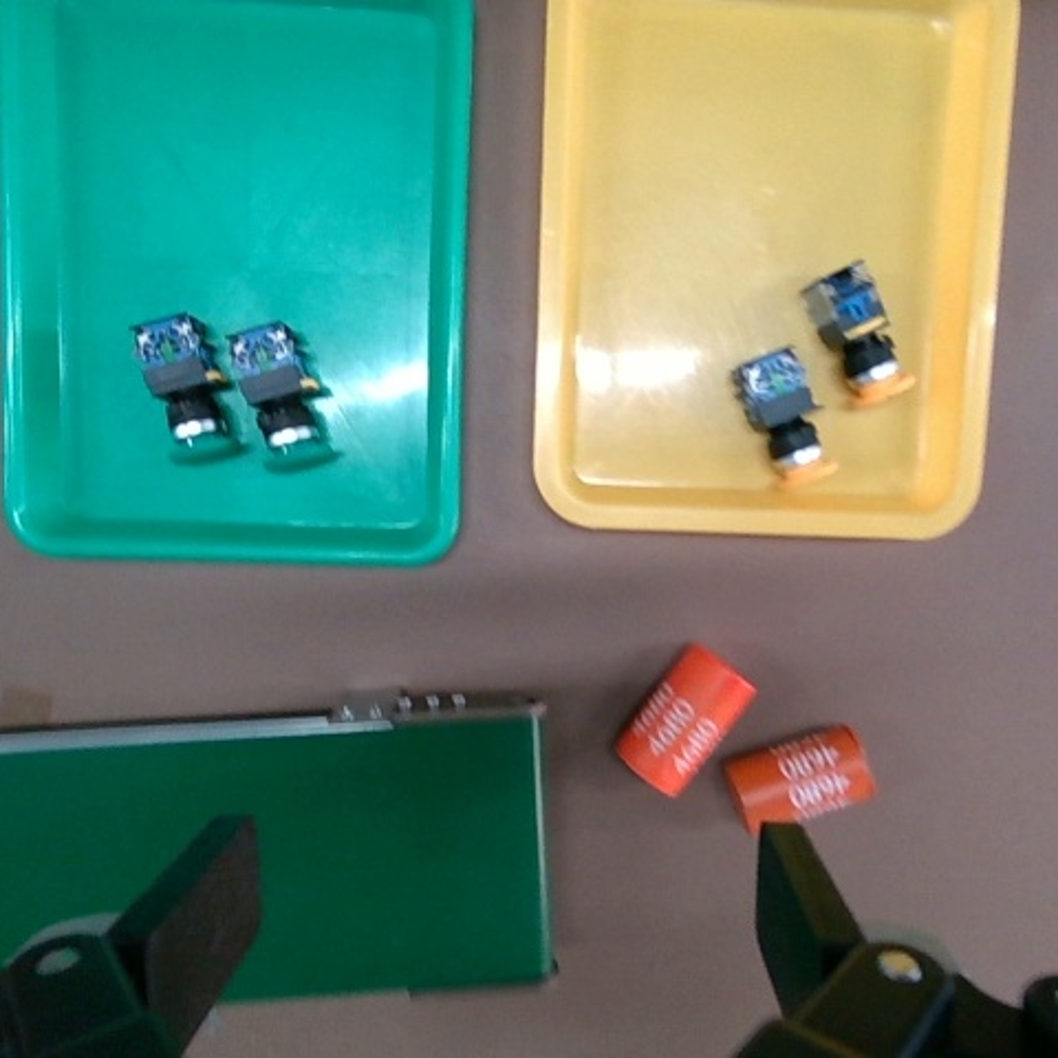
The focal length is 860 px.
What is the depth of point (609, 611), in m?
0.525
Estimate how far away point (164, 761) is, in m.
0.443
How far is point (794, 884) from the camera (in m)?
0.125
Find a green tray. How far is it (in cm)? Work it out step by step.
Pixel: (241, 164)
Opposite edges: (1, 282), (461, 282)
Size in the image = 461 - 1 = 460 px
Physical size ≈ 25.2 cm
Distance from the camera = focal length * physical size / size in the image = 860 * 25.2 / 460 = 47.1 cm
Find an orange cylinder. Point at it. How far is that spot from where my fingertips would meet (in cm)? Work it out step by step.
Where the fingertips would meet: pixel (516, 843), depth ≈ 16.4 cm
Orange cylinder: pixel (702, 695), depth ≈ 49.4 cm
Ahead = object depth - fingertip depth = 49.4 - 16.4 = 33.0 cm
Right of the fingertips ≈ 8.6 cm
Down from the fingertips ≈ 3.4 cm
Distance = sqrt(ahead^2 + right^2 + down^2) = sqrt(33.0^2 + 8.6^2 + 3.4^2) = 34.3 cm
